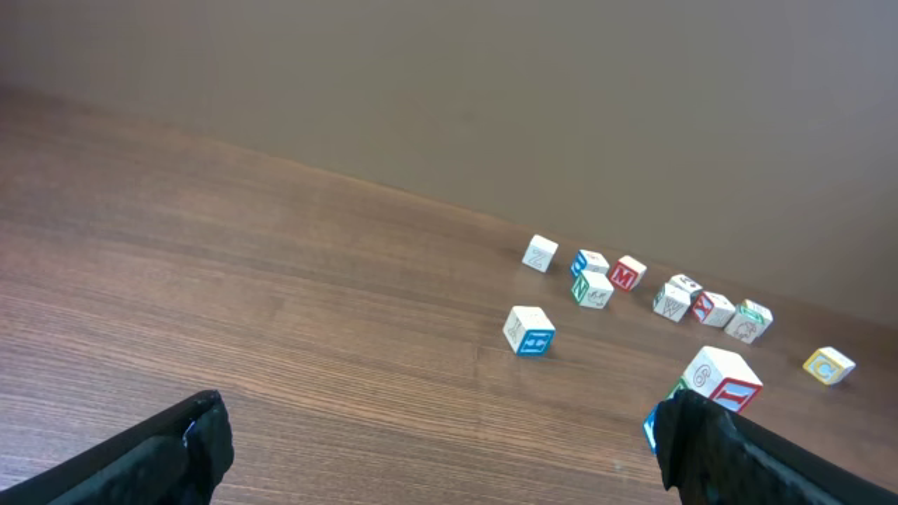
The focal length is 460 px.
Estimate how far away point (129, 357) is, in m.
0.281
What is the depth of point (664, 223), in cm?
64.8
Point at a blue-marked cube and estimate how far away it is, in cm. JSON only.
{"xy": [591, 261], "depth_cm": 54.0}
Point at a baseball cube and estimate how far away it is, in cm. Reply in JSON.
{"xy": [528, 330], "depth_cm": 38.5}
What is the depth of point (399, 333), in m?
0.376
